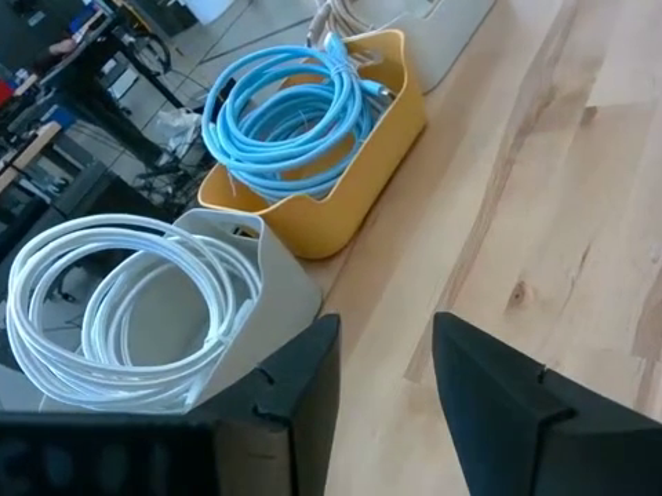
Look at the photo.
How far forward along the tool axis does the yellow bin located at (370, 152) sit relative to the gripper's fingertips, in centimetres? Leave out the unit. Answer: 27.4
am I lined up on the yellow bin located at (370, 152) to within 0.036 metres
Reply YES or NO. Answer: YES
